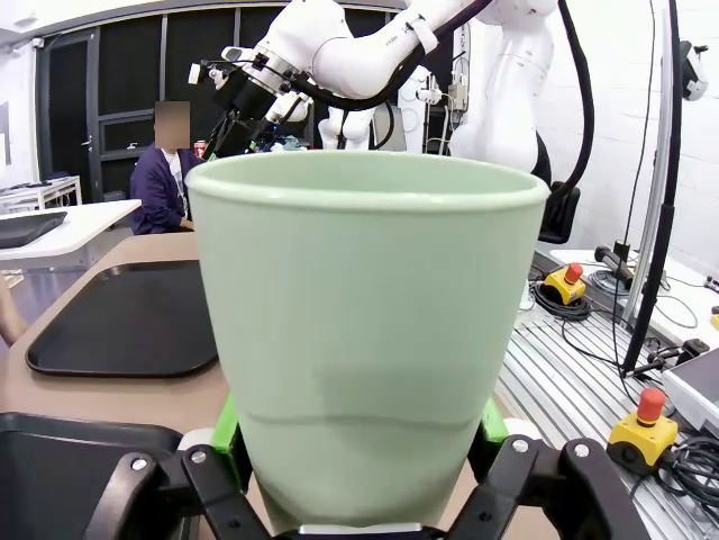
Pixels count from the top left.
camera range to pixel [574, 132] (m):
2.81
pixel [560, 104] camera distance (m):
2.93
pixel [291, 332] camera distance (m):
0.07
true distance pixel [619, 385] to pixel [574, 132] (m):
2.89
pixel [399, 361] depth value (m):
0.07
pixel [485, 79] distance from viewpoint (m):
3.83
